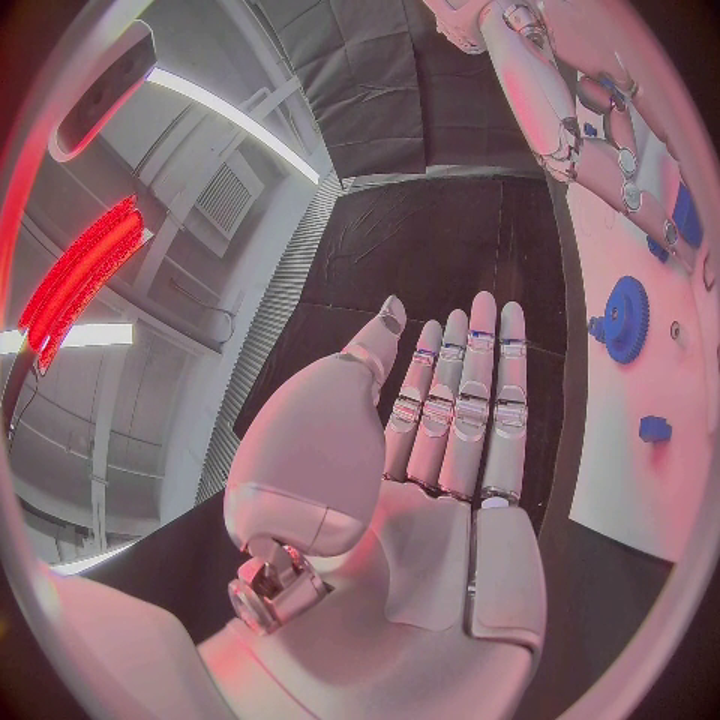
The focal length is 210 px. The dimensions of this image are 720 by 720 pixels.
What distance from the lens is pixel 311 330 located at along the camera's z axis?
1.01 meters

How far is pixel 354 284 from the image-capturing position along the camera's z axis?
3.164 ft

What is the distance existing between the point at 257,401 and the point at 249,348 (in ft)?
1.53

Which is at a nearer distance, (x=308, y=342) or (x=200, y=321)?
(x=308, y=342)

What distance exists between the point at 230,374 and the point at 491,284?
169.1 centimetres

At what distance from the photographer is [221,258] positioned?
1621mm

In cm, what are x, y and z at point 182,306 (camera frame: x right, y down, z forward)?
(-167.3, -41.2, 141.1)

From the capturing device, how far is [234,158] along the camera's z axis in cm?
133.7

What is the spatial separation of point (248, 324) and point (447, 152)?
5.534 feet

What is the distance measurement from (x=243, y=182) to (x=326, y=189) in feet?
2.88

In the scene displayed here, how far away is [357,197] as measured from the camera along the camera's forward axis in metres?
1.20

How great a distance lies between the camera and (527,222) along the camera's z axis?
2.048ft

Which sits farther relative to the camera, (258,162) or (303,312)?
(258,162)

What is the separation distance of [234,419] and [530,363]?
5.187ft

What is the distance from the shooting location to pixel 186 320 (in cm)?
147.0

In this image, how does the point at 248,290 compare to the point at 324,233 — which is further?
the point at 248,290

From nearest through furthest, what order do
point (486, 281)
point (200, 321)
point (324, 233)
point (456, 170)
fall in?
1. point (486, 281)
2. point (456, 170)
3. point (324, 233)
4. point (200, 321)

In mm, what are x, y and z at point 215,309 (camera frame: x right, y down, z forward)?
(-1449, -414, 1656)

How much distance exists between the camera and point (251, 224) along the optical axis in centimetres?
173.9

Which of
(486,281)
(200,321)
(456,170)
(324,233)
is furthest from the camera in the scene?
(200,321)

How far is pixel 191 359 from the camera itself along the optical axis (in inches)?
60.51

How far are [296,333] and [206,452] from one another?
113.2cm

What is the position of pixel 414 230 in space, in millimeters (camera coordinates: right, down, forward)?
(254, -517, 890)
